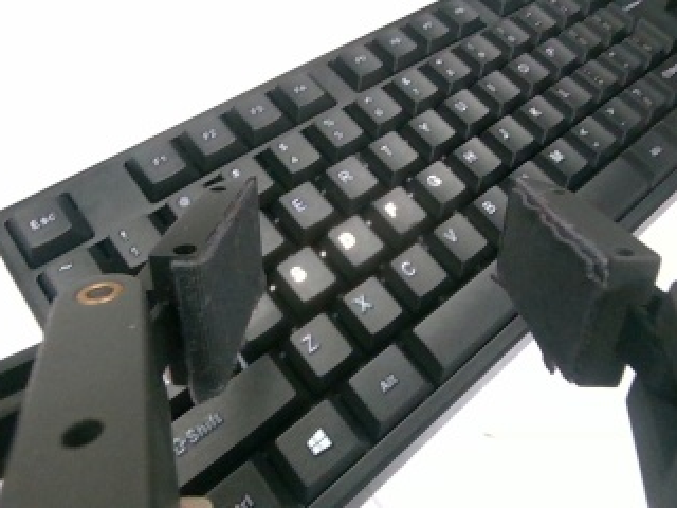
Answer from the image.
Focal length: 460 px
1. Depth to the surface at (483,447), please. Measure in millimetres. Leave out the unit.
135
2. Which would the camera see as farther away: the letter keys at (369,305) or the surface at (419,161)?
surface at (419,161)
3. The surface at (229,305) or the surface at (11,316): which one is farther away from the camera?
surface at (11,316)
